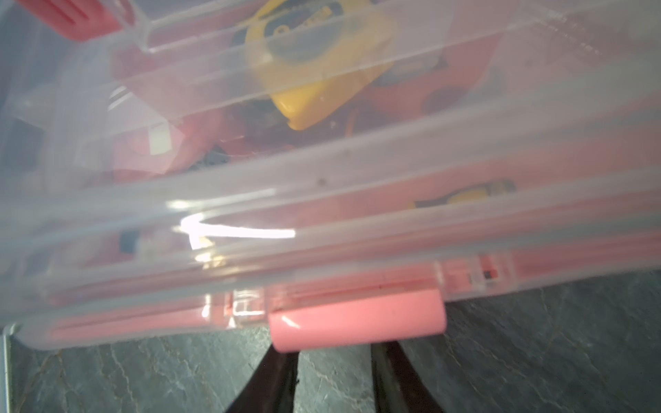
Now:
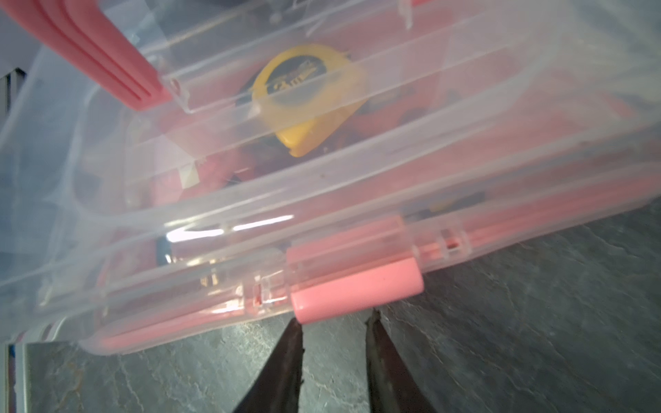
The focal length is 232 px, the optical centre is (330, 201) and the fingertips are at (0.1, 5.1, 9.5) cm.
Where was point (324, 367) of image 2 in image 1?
[327, 356]
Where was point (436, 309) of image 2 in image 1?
[456, 306]
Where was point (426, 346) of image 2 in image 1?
[442, 345]
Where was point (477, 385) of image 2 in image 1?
[497, 392]
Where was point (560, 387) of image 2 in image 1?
[592, 404]
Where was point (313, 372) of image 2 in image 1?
[313, 361]
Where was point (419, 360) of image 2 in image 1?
[434, 359]
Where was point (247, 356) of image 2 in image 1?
[242, 336]
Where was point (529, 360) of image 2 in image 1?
[559, 372]
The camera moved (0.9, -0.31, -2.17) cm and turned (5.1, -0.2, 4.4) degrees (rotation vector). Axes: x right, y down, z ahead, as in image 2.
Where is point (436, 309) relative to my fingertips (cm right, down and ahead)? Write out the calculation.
Match in image 1: (456, 306)
Lens distortion: small
With the camera's turn undone = (456, 306) rotated by (-5.1, 0.2, -4.4) degrees = (472, 322)
Disparity in x = 472 - 436 = 36 px
Pixels from centre = 472 - 330 = 142 px
Depth = (focal length · move right - pixels from centre · move ahead) / disparity = (232 · 0.9 - 142 · (-2.17)) / 36 = (208.8 - (-308.14)) / 36 = 516.94 / 36 = 14.4 cm
Right of the camera ≈ 6.5 cm
Down from the camera ≈ 6.3 cm
From the fingertips = (right, down, depth) - fingertips = (6.5, 6.3, 14.4) - (0.1, 5.1, 9.5) = (6.4, 1.2, 4.9) cm
Between the fingers? no
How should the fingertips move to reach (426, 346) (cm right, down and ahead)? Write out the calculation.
Match in image 1: (442, 345)
Lens distortion: small
With the camera's turn undone = (442, 345) rotated by (-5.1, 0.2, -4.4) degrees = (462, 366)
Disparity in x = 462 - 426 = 36 px
Pixels from centre = 462 - 330 = 132 px
Depth = (focal length · move right - pixels from centre · move ahead) / disparity = (232 · 0.9 - 132 · (-2.17)) / 36 = (208.8 - (-286.44)) / 36 = 495.24 / 36 = 13.8 cm
Right of the camera ≈ 5.7 cm
Down from the camera ≈ 8.1 cm
From the fingertips = (right, down, depth) - fingertips = (5.7, 8.1, 13.8) - (0.1, 5.1, 9.5) = (5.6, 3.0, 4.3) cm
Between the fingers? no
